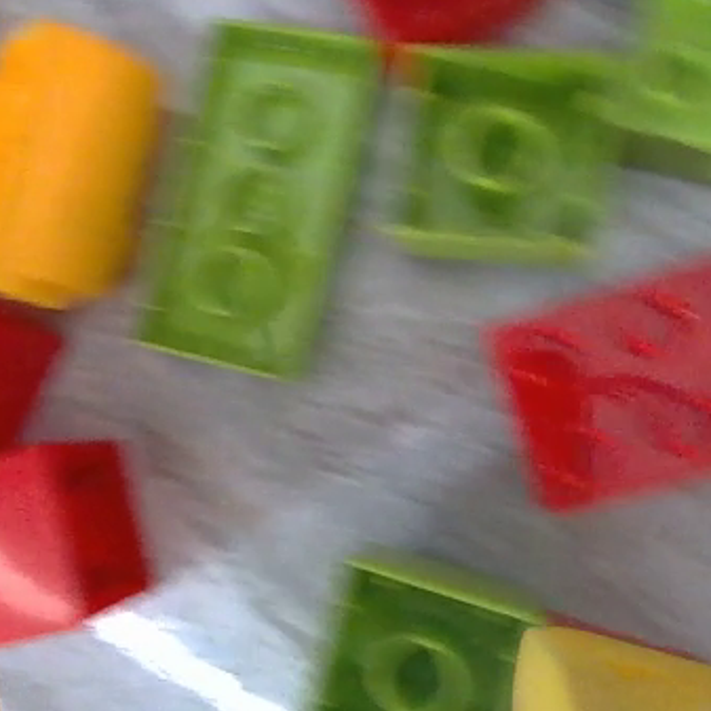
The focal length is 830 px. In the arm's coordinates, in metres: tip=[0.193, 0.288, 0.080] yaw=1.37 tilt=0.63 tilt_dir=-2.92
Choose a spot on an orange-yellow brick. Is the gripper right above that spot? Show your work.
Orange-yellow brick: at (47, 212)
Going straight down, the gripper lands at: (328, 610)
Gap right in the picture ≈ -0.044 m
Gap up in the picture ≈ 0.068 m
Picture right, in the arm's axes = (cos(yaw), sin(yaw)) = (cos(1.37), sin(1.37)) = (0.199, 0.980)
Picture up, in the arm's axes = (-sin(yaw), cos(yaw)) = (-0.980, 0.199)
Move = gap right × picture right + gap up × picture up = -0.044 × (0.199, 0.980) + 0.068 × (-0.980, 0.199) = (-0.075, -0.030) m
Goal = tip + move = (0.193, 0.288) + (-0.075, -0.030) = (0.118, 0.258) m
Length of the move = √((-0.075)² + (-0.030)²) = 0.081 m
Lined up (within 0.02 m)? 0.081 ≥ 0.02, so no
